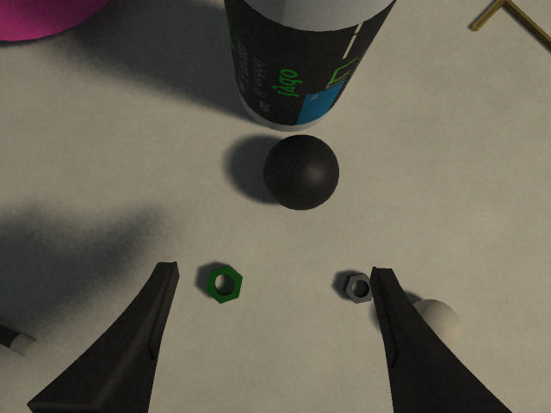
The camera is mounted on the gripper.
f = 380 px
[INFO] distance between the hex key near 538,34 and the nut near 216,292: 26.0 centimeters.
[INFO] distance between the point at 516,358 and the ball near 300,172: 17.8 centimeters.
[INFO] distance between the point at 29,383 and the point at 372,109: 26.6 centimeters.
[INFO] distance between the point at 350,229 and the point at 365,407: 10.7 centimeters.
